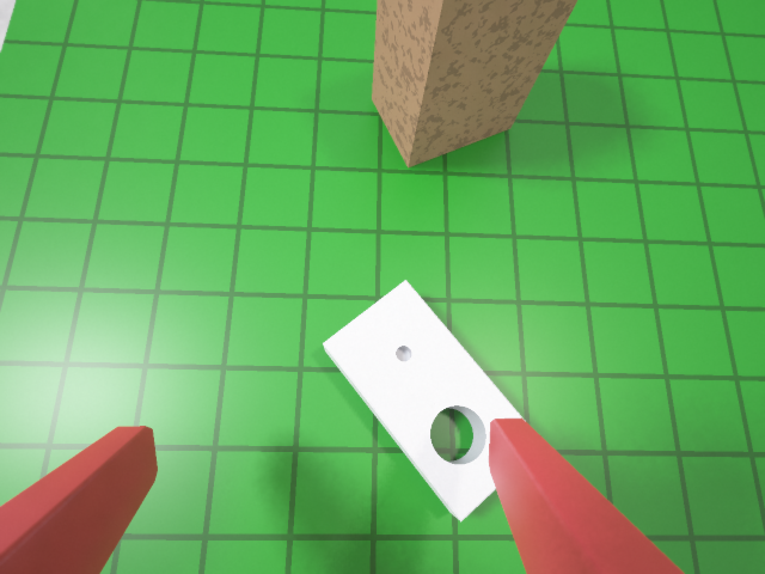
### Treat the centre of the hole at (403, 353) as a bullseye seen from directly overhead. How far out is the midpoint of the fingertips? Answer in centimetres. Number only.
3.2

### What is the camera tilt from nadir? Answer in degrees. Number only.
17

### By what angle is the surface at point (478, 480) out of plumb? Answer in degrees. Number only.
90

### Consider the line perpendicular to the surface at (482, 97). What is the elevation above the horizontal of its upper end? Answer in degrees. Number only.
0

